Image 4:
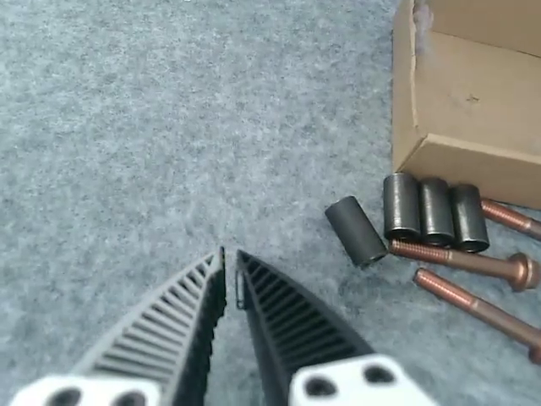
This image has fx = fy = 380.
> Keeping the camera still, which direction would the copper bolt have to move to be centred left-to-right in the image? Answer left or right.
Left
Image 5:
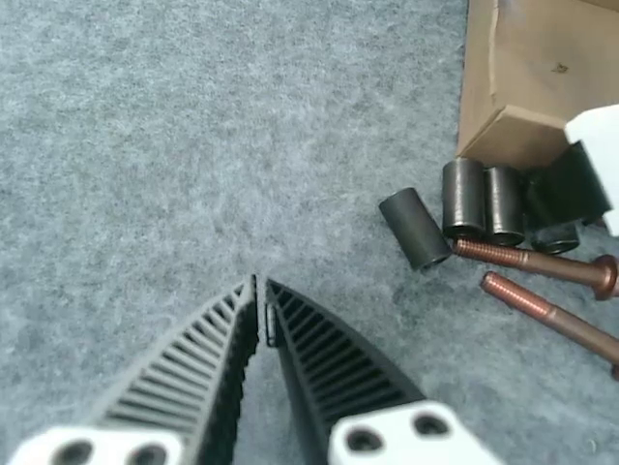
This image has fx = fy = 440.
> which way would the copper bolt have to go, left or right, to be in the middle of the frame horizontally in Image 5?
Left
